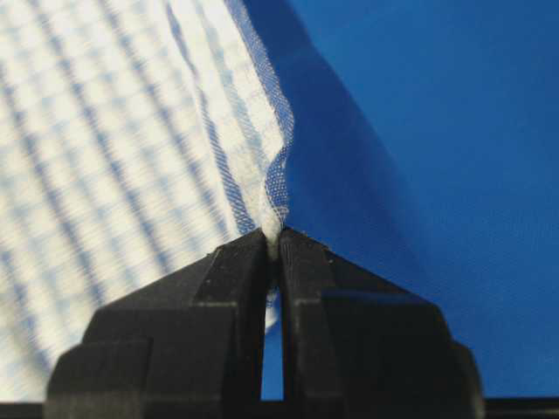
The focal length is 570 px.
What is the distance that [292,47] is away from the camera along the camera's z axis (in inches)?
9.04

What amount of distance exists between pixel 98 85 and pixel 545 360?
181 mm

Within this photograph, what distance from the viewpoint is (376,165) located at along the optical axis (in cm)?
21.5

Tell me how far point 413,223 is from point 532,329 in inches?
2.10

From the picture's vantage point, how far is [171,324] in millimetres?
78

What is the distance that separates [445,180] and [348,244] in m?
0.044

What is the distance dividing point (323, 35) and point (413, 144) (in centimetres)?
5.9

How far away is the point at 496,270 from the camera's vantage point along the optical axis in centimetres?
19.8

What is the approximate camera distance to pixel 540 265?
0.650 feet

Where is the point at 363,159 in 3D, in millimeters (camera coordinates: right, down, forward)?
(33, -22, 216)

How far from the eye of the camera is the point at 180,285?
0.316 ft

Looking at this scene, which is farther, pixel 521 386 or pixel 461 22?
pixel 461 22

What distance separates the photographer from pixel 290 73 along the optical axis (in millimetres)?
226

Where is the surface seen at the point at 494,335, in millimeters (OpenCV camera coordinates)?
(74, 40, 191)

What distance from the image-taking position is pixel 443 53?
227 millimetres

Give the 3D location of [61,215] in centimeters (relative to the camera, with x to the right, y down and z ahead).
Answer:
(-7.3, -0.1, 19.4)

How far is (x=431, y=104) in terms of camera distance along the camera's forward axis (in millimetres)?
221

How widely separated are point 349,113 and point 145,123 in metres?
0.078

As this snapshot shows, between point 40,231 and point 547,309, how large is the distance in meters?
0.174
